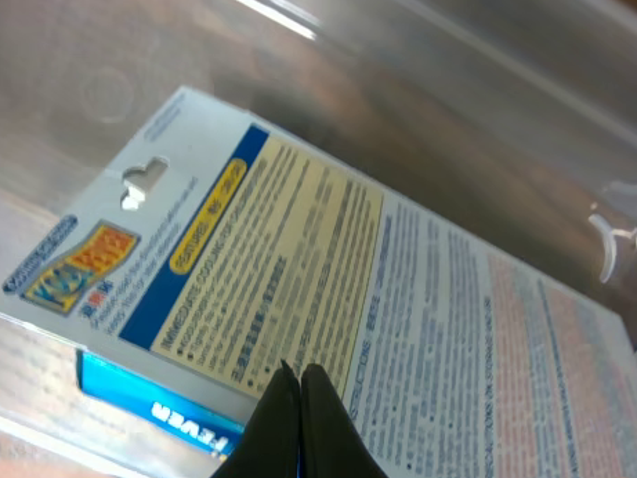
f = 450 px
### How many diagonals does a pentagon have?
A pentagon has five diagonals.

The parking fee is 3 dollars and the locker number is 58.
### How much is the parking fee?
The parking fee is 3 dollars.

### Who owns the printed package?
The photo can't show that.

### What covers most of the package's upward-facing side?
Rows of small printed text

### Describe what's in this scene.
A flat printed package with a hanging hole lies on a shiny, brownish-grey surface. It has a dark blue stripe, a yellow panel and a bright blue part showing at its lower edge. Dark gripper tips reach in from the bottom of the view.

### I need to know if the blue-and-yellow printed card pack at pixel (x=274, y=253) is closer than 20cm to the camera. Write 1 for yes and 0 for no.
1

